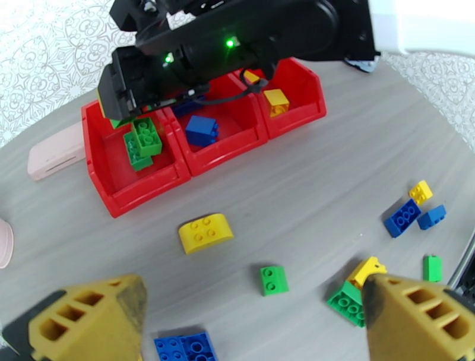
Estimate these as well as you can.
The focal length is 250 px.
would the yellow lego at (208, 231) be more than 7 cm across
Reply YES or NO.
NO.
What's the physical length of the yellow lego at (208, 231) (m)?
About 0.061 m.
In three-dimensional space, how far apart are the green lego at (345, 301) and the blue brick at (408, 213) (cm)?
About 16.7 cm.
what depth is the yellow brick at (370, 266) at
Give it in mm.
About 257 mm.
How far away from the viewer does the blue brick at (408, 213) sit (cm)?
About 30.9 cm.
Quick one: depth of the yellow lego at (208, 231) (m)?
About 0.287 m.
